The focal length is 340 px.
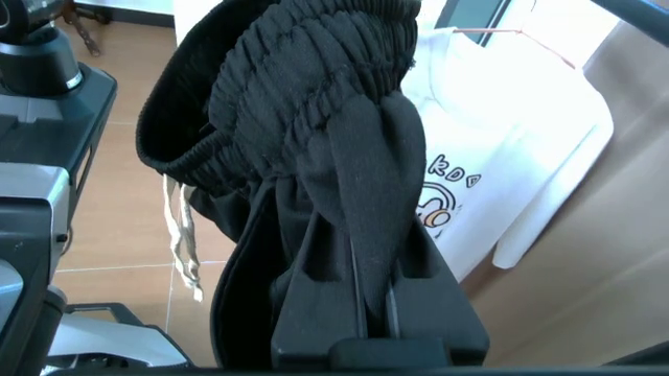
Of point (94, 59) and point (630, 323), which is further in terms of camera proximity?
point (94, 59)

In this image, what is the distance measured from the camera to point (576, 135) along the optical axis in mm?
530

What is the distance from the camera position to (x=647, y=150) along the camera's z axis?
0.472m

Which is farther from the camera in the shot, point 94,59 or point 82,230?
point 94,59

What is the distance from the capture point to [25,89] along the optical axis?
452mm

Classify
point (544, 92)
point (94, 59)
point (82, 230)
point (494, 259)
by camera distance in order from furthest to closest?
point (94, 59) → point (82, 230) → point (494, 259) → point (544, 92)

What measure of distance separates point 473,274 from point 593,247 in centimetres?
26.7

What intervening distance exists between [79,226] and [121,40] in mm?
1513

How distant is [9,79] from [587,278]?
3.198ft

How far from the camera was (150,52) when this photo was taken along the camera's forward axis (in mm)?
2100

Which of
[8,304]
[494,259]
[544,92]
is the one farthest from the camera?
[494,259]

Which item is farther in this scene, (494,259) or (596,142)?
(494,259)

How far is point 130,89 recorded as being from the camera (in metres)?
1.853

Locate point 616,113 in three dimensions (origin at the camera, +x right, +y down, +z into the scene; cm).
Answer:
(43.2, -11.5, 51.4)

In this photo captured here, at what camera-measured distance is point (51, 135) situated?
446 millimetres

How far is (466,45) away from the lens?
0.483m

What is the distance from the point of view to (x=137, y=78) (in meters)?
1.914

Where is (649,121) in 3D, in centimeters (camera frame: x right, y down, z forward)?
(44.6, -9.4, 47.4)

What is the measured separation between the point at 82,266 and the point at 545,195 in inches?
54.03

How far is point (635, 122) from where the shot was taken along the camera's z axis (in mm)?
492

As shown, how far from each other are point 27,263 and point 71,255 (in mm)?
983

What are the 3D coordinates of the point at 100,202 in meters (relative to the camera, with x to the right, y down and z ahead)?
(-0.929, 0.057, 1.311)

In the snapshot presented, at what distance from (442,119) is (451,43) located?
0.125m
